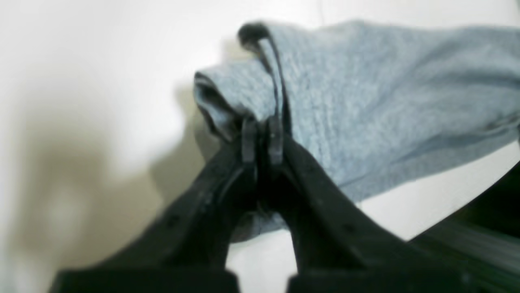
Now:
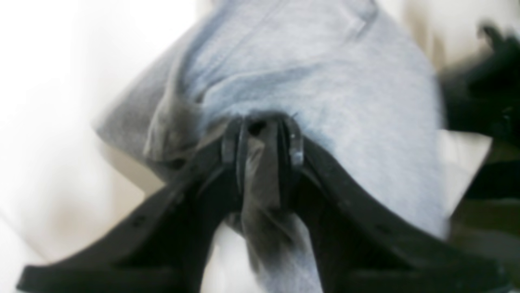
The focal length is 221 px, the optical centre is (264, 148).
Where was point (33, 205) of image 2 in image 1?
out of view
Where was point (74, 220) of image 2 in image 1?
out of view
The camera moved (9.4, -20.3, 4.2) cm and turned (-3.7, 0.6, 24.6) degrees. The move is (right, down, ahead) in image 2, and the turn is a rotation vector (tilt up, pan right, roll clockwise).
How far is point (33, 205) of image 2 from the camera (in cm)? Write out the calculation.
In image 1: out of view, so can't triangulate
Depth ≈ 11.4 cm
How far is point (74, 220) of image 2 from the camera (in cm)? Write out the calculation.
In image 1: out of view, so can't triangulate
Depth ≈ 12.0 cm
